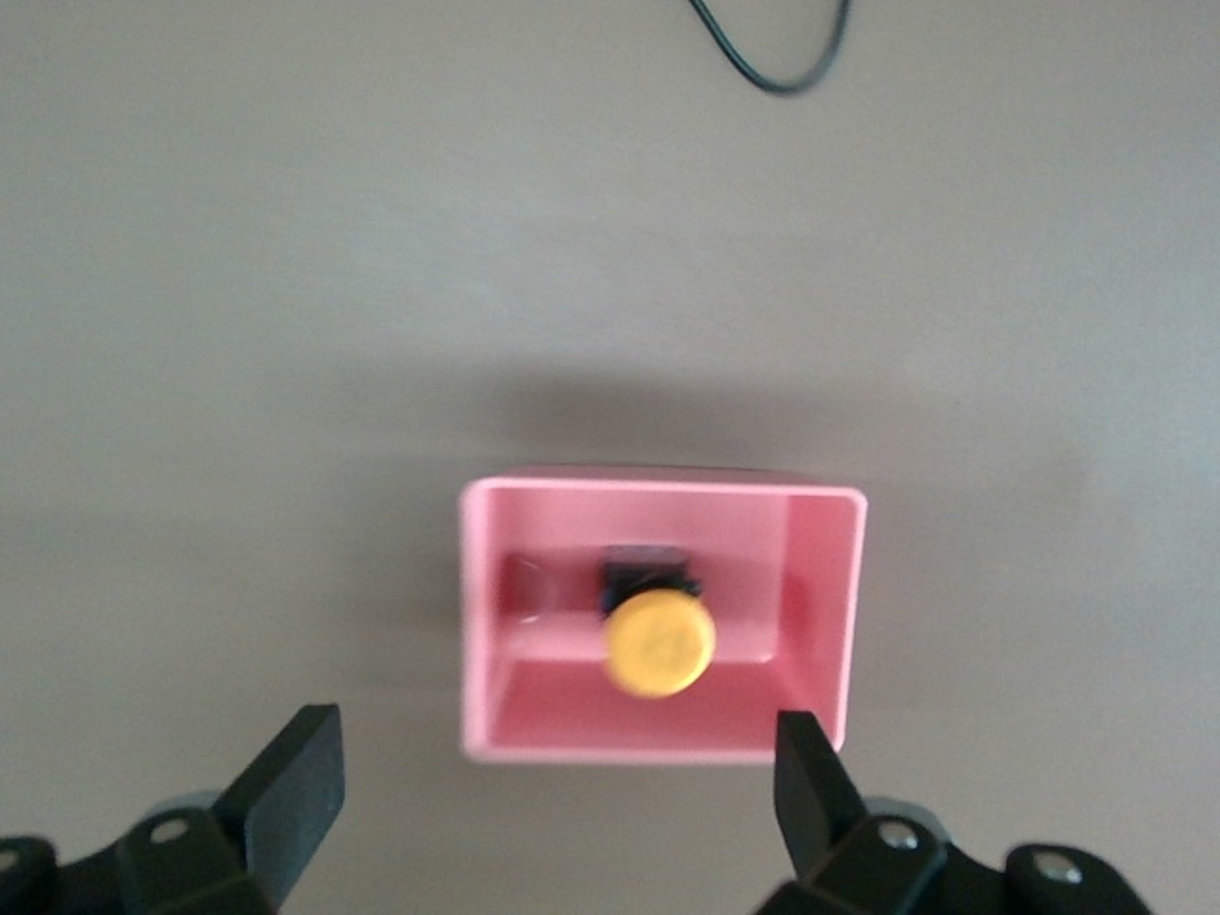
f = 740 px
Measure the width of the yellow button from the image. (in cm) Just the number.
3.8
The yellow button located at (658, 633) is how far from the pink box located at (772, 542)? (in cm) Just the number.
9.7
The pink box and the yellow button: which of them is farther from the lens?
pink box
